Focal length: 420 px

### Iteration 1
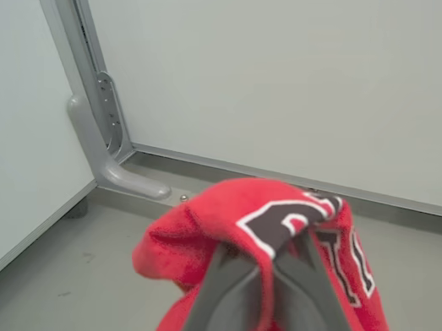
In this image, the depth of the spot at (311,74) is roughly 63.4 cm.
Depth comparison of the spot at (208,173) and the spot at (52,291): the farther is the spot at (208,173).
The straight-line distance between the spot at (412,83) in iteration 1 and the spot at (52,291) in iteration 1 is 66.0 cm.

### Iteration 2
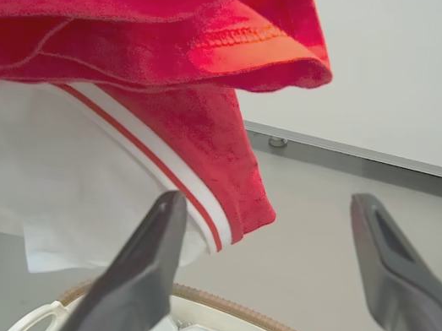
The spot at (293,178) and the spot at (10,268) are 49.1 cm apart.
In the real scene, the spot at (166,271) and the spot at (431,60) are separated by 60.0 cm, point to point.
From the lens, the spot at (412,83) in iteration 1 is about 57.0 cm away.
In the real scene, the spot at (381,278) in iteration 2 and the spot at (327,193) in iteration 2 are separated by 68.0 cm, point to point.
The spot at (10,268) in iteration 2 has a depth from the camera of 65.1 cm.
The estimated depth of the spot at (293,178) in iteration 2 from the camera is 77.3 cm.
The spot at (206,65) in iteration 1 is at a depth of 71.6 cm.
